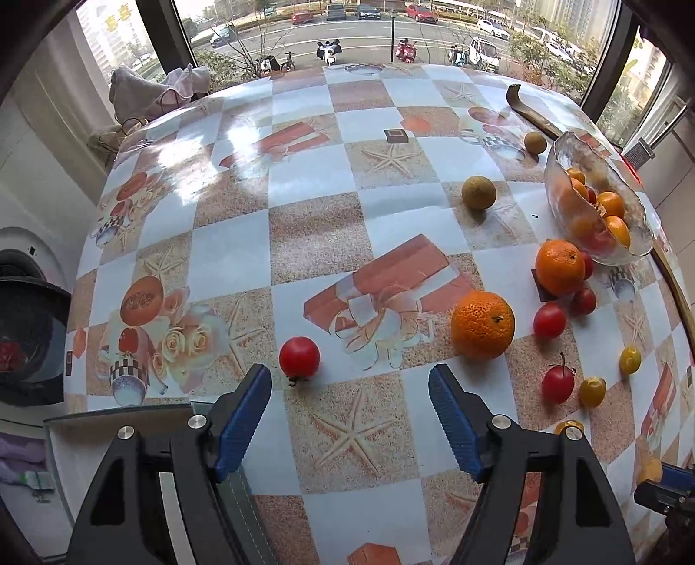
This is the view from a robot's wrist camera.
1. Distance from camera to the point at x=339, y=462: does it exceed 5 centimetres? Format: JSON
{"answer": true}
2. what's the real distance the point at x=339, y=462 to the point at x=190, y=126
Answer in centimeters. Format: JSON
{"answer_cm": 37.6}
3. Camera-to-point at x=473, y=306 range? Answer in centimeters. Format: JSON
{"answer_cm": 12.8}
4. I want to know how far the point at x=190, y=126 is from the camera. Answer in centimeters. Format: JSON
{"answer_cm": 24.1}
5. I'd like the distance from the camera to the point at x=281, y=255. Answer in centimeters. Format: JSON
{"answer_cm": 17.3}
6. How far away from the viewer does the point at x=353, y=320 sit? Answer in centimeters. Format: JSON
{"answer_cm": 15.6}
